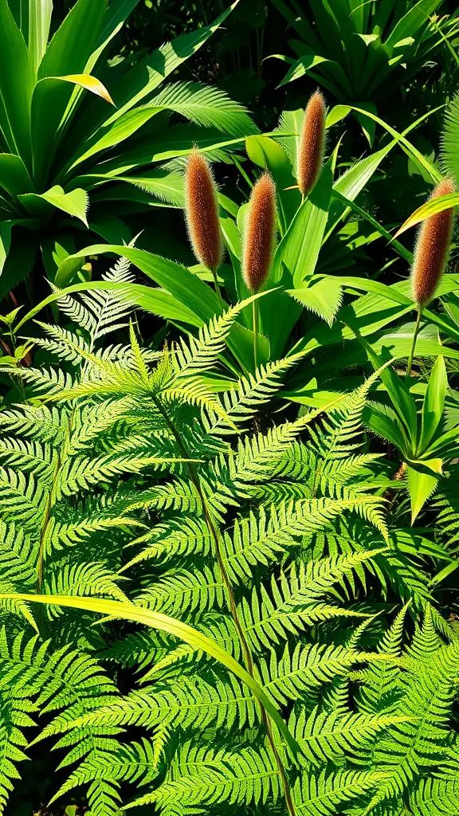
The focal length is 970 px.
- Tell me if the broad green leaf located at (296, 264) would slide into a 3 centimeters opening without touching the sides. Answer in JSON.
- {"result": false}
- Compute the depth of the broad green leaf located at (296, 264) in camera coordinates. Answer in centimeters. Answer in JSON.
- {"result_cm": 135.1}
